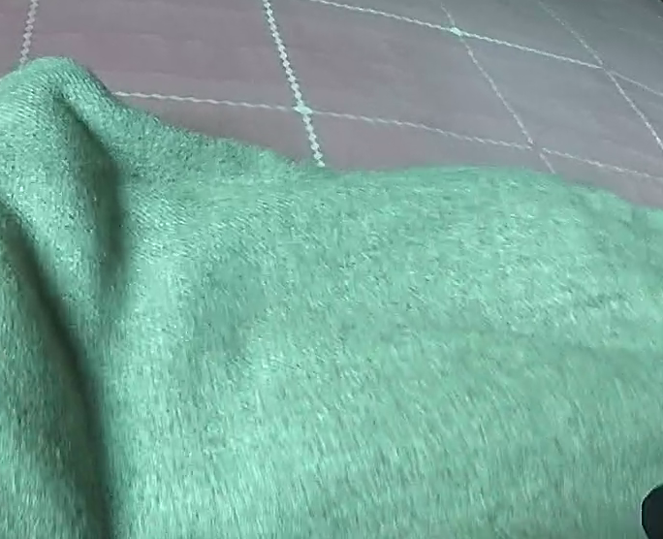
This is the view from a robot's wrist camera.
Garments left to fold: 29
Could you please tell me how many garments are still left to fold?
There are 29 garments left to fold.
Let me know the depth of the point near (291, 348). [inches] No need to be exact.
8 in
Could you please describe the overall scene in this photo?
A large piece of soft green fabric fills most of the view, with a raised fold on the left side. It lies on a dusky pink surface crossed by pale lines, and a small dark shape shows at the lower right edge.
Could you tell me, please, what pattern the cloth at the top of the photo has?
It has pale, wavy stitched-looking lines that cross to form a grid of large diamonds or squares.
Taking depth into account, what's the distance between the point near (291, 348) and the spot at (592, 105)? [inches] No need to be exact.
15 in
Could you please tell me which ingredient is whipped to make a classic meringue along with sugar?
Egg whites
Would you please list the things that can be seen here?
There is a green fabric item, a pinkish cover beneath it, and a small dark object at the right edge.
